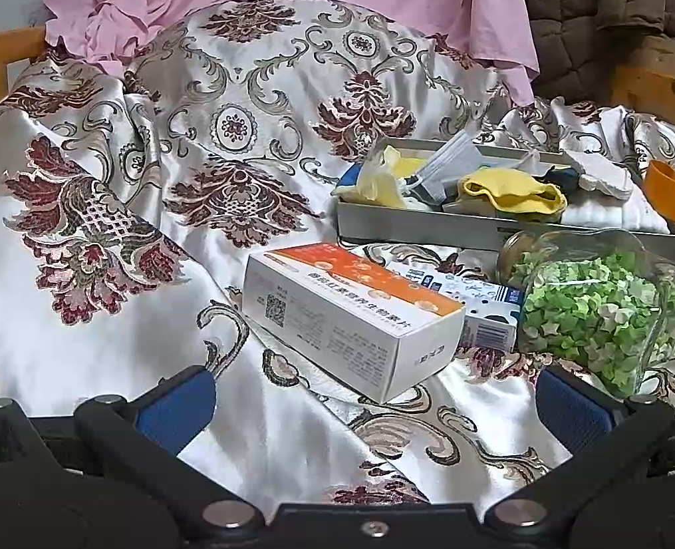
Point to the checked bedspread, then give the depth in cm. Not in frame
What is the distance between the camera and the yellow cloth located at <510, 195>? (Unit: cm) 42.1
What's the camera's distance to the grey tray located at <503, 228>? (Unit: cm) 43.9
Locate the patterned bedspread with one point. <58, 338>
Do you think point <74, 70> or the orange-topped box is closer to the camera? orange-topped box
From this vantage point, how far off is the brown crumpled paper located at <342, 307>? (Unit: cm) Brown crumpled paper not visible
